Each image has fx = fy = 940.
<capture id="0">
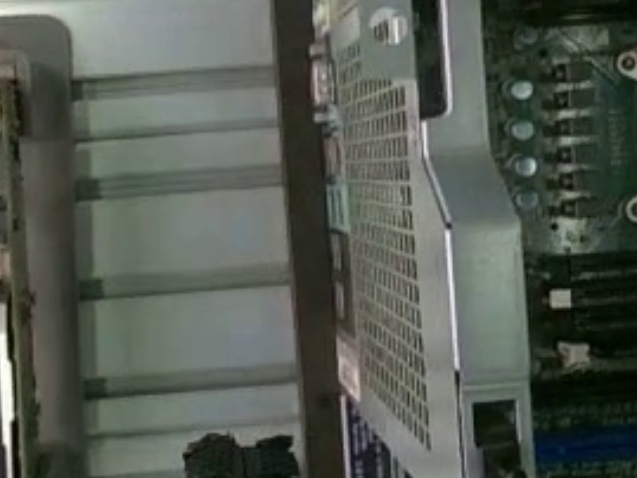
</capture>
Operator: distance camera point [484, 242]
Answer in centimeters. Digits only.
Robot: 21.0
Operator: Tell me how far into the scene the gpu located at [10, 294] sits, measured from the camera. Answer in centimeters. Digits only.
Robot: 28.5
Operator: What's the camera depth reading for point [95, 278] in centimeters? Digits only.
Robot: 36.4
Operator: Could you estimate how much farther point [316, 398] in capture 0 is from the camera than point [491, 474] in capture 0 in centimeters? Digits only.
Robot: 15.0
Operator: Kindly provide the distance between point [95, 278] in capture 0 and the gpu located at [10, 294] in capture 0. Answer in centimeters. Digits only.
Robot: 7.9
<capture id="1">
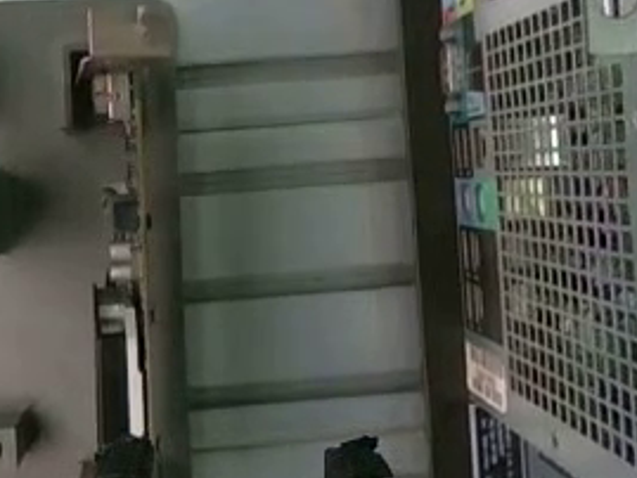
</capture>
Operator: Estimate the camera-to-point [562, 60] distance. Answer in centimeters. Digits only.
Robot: 24.0
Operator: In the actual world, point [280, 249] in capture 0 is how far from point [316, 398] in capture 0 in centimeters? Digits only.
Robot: 5.9
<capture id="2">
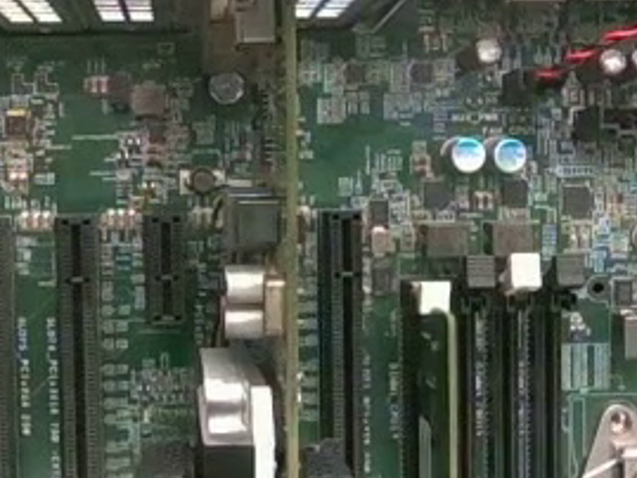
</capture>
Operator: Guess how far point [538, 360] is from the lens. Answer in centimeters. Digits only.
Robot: 23.0
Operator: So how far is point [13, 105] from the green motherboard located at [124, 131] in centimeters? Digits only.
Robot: 2.7
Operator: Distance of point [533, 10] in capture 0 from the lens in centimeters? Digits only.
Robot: 35.9
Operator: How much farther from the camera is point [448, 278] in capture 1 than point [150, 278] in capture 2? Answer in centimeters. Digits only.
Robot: 12.4
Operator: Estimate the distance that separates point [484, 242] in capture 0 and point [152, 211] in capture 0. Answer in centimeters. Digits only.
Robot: 18.6
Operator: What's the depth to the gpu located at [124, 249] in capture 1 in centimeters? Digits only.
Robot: 26.2
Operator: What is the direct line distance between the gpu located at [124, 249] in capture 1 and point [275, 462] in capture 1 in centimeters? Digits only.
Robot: 12.8
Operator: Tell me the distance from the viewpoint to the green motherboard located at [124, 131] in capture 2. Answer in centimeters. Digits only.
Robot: 21.6
